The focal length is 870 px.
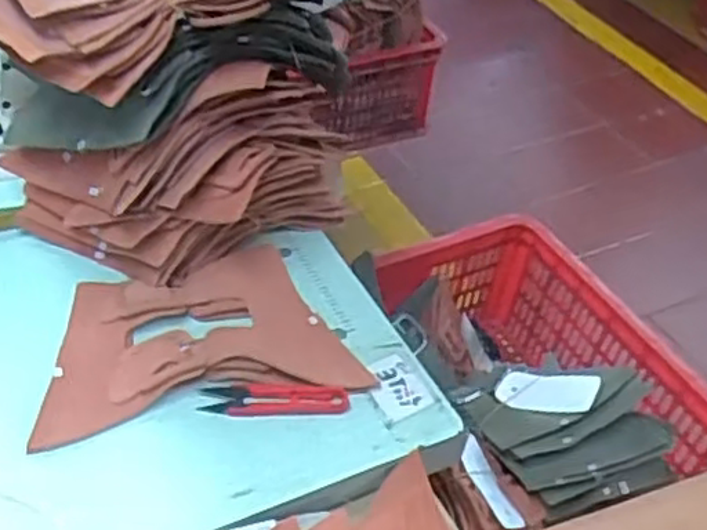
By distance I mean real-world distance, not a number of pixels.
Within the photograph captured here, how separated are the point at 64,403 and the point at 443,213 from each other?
5.016ft

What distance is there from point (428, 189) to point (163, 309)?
141.8cm

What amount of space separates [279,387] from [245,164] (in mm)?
162

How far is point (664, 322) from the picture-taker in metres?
1.836

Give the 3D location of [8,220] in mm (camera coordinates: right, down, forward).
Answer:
(-275, -36, 696)

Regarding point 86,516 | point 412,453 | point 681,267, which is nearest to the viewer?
point 86,516

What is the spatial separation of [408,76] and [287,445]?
94.0 centimetres

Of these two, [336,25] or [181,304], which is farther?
[336,25]

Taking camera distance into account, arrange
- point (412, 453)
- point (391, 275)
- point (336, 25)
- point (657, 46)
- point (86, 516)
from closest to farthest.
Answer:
1. point (86, 516)
2. point (412, 453)
3. point (391, 275)
4. point (336, 25)
5. point (657, 46)

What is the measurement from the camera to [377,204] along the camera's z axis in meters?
1.975

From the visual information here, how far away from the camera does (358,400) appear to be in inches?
24.39

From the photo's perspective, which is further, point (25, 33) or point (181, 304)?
point (181, 304)

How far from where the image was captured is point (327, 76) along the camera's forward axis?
64.3 cm

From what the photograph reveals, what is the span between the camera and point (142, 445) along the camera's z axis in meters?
0.582

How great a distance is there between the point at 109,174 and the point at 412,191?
4.611 feet

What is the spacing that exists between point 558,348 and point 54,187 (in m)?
0.672

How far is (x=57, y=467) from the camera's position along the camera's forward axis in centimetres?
56.4

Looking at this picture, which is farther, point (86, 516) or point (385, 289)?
point (385, 289)

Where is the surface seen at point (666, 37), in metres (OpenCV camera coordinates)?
(0.927, -0.673, 2.589)

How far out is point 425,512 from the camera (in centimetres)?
57.4

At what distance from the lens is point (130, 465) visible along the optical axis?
0.568 m

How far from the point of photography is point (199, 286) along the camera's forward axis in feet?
2.169

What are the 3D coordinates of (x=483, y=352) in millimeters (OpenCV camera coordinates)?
(166, 112, 1110)
